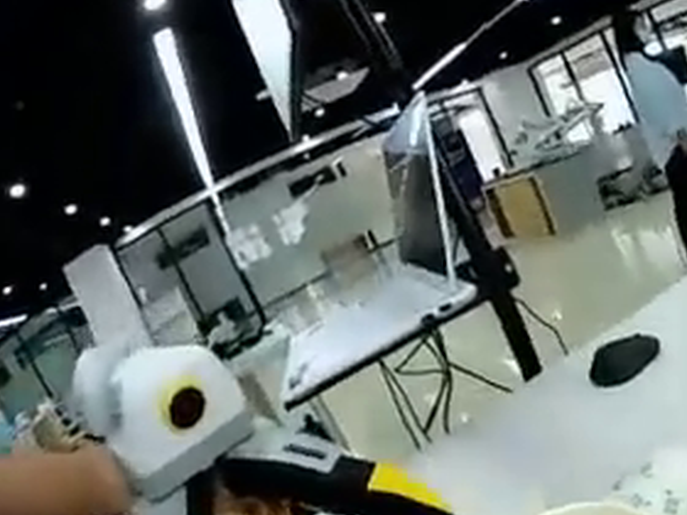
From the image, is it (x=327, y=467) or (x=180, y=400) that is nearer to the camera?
(x=180, y=400)

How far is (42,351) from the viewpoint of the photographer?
567.7 centimetres

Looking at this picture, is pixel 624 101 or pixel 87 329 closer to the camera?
pixel 624 101

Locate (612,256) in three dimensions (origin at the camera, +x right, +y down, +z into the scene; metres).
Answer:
(1.987, -0.073, 3.513)

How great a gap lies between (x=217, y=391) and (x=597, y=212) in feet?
17.252

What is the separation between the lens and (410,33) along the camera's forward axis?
5119 millimetres

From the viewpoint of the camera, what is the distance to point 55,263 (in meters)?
5.822

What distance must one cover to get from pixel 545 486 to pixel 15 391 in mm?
6758

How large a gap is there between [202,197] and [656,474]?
613.7cm

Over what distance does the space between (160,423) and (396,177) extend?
667mm

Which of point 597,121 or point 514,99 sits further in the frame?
point 514,99

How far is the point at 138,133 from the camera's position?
4.474m

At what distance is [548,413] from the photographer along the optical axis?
54.6cm

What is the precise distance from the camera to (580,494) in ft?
1.259

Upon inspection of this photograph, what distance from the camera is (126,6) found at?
103.94 inches

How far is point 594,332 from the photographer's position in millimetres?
2417

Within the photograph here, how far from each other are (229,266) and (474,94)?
11.403ft

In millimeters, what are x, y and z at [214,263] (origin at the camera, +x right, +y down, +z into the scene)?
(-1550, 28, 6109)

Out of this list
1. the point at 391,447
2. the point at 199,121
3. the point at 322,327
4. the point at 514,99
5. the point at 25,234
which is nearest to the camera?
the point at 322,327

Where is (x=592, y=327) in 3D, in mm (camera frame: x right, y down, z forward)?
(1317, 343, 2504)

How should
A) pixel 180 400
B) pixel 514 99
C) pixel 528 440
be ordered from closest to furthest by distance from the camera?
pixel 180 400 → pixel 528 440 → pixel 514 99

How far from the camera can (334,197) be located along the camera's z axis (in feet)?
19.790

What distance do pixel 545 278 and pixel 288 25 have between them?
362.7 cm
